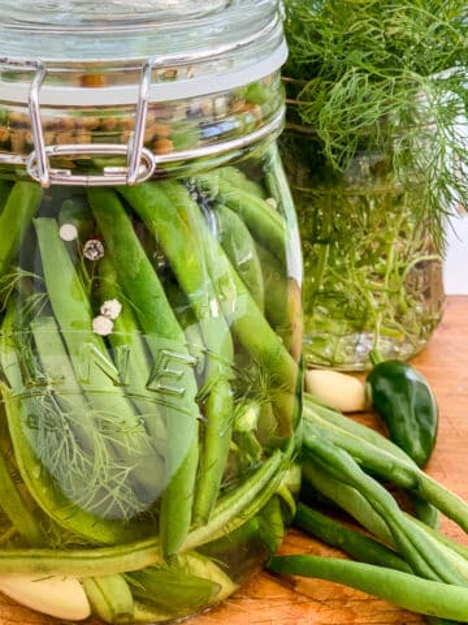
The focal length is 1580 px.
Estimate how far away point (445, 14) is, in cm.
59.7
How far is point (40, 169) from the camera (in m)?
0.464
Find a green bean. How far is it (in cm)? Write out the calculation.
Location: (164, 360)
Edges: (115, 193), (177, 550)
Apparent size = sqrt((177 - 115)**2 + (550 - 193)**2) = 362 px
True size ~ 11.3 cm
Depth = focal length * true size / apparent size = 1580 * 11.3 / 362 = 49.3 cm
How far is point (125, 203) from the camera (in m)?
0.486
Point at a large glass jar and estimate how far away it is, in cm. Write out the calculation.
Location: (364, 249)
Edges: (356, 132), (369, 366)
Apparent size = sqrt((369 - 356)**2 + (366 - 132)**2) = 234 px
True size ~ 9.6 cm
Depth = focal length * true size / apparent size = 1580 * 9.6 / 234 = 64.8 cm
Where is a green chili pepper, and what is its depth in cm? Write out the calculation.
Location: (404, 406)
Edges: (373, 350), (428, 458)
Apparent size = sqrt((428 - 373)**2 + (458 - 350)**2) = 121 px
True size ~ 4.7 cm
Depth = focal length * true size / apparent size = 1580 * 4.7 / 121 = 61.4 cm
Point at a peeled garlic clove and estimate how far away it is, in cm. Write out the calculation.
Location: (337, 389)
Edges: (306, 375), (365, 402)
Apparent size = sqrt((365 - 306)**2 + (402 - 375)**2) = 65 px
True size ~ 2.6 cm
Depth = focal length * true size / apparent size = 1580 * 2.6 / 65 = 63.2 cm
